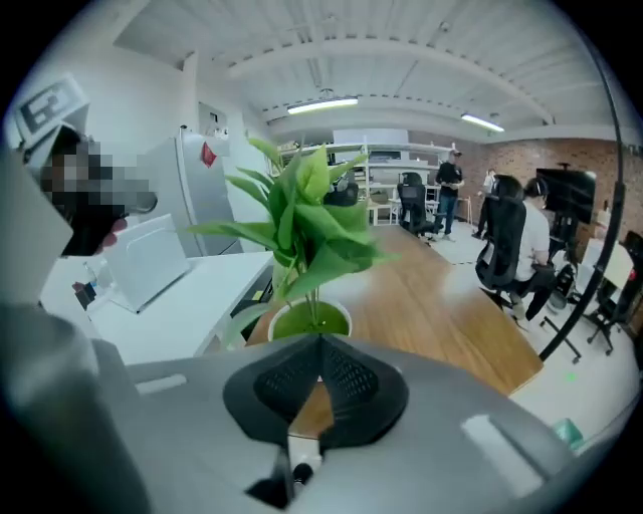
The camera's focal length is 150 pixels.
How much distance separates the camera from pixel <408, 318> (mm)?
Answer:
303 mm.
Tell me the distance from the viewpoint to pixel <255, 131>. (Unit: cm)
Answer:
216 cm.
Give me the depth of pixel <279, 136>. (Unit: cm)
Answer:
295 cm.
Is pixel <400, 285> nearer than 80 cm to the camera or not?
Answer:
Yes.
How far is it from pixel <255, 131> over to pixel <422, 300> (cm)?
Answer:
336 cm.
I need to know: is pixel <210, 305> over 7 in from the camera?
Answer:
Yes.
